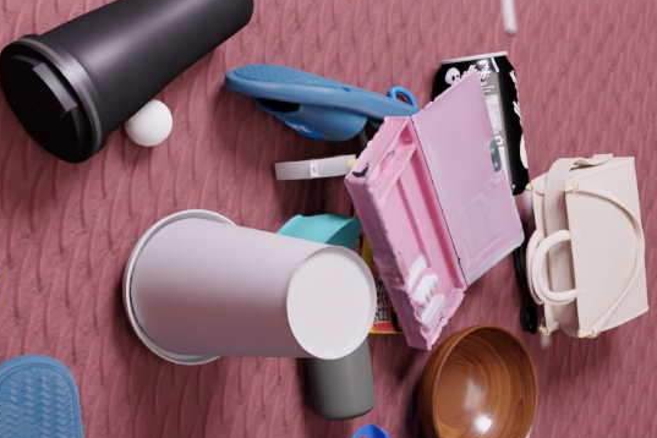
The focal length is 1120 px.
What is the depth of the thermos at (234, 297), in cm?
89.5
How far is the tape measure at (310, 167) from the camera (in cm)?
104.0
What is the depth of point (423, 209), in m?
1.040
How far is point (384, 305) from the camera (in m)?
1.093
